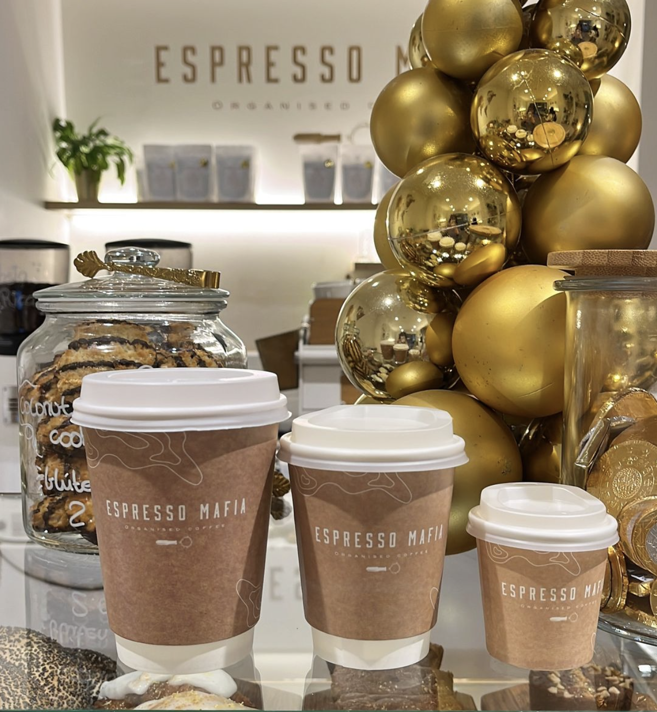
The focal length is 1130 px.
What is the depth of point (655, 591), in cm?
62.0
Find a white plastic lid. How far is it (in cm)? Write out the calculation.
Pixel: (178, 400)
Edges: (73, 402), (285, 398)
Apparent size = sqrt((285 - 73)^2 + (402 - 398)^2) = 212 px
True size: about 10.5 cm
Distance from the camera = focal length * true size / apparent size = 1130 * 10.5 / 212 = 56.0 cm
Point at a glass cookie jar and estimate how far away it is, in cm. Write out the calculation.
Pixel: (95, 345)
Edges: (26, 531), (159, 258)
Apparent size = sqrt((159 - 26)^2 + (531 - 258)^2) = 304 px
True size: about 19.4 cm
Distance from the camera = focal length * true size / apparent size = 1130 * 19.4 / 304 = 72.1 cm
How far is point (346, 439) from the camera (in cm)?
56.6
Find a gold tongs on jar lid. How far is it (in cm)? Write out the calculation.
Pixel: (143, 268)
Edges: (76, 258), (219, 279)
Apparent size = sqrt((219 - 76)^2 + (279 - 258)^2) = 145 px
True size: about 9.9 cm
Distance from the camera = focal length * true size / apparent size = 1130 * 9.9 / 145 = 77.2 cm
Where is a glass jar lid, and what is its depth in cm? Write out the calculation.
Pixel: (133, 287)
Edges: (34, 292), (228, 292)
Apparent size = 228 - 34 = 194 px
True size: about 12.5 cm
Distance from the camera = focal length * true size / apparent size = 1130 * 12.5 / 194 = 72.8 cm
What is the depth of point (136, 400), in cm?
55.8
